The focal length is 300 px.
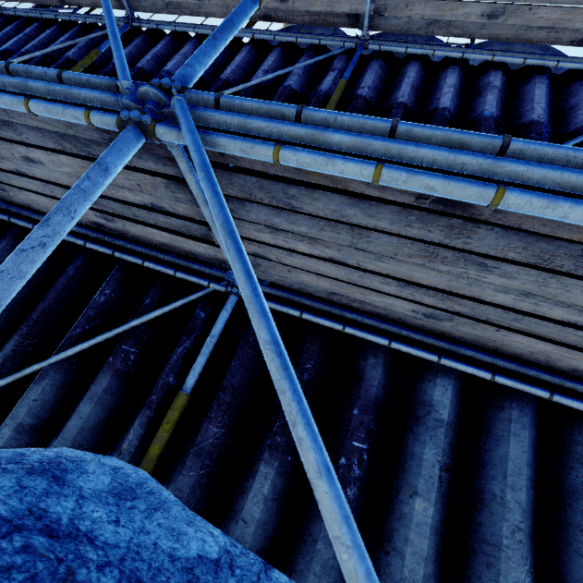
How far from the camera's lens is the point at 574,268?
3.94ft

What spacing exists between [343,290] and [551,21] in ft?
13.7

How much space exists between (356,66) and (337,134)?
4324 millimetres

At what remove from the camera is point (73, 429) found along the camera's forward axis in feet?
7.33

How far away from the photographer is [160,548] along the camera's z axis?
0.74 metres

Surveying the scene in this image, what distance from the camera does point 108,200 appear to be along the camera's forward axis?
224 cm

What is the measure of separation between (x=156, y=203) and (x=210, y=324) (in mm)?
1067

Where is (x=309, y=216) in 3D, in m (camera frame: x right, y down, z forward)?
(0.09, -0.38, 1.52)

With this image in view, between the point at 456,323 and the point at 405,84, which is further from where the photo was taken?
the point at 405,84

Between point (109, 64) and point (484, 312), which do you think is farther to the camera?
point (109, 64)

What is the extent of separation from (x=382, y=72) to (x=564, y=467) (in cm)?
469

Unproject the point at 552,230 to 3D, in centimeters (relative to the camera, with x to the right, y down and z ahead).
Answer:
(94, -22, 107)

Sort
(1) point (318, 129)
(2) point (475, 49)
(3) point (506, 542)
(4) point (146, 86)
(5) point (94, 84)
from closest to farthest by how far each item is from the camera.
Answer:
(1) point (318, 129)
(4) point (146, 86)
(5) point (94, 84)
(3) point (506, 542)
(2) point (475, 49)

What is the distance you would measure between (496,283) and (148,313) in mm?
2572

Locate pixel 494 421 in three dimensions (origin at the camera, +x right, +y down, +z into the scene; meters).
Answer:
(1.43, 0.92, 2.08)

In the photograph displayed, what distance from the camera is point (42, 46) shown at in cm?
529

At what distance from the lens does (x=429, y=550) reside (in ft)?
5.82

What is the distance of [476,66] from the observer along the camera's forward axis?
4.06m

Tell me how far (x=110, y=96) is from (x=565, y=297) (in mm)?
2204

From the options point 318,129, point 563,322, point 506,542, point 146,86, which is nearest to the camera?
point 318,129

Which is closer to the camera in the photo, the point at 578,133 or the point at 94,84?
the point at 94,84

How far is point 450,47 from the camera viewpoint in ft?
12.6

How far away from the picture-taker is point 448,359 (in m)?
2.10
